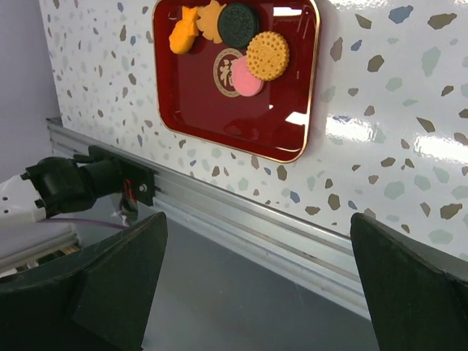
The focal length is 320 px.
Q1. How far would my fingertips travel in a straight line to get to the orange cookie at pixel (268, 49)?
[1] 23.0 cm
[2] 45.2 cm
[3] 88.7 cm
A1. [1] 23.0 cm

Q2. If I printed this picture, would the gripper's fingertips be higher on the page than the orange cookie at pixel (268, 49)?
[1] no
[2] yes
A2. [1] no

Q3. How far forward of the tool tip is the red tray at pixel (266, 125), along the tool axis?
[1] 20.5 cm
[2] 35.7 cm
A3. [1] 20.5 cm

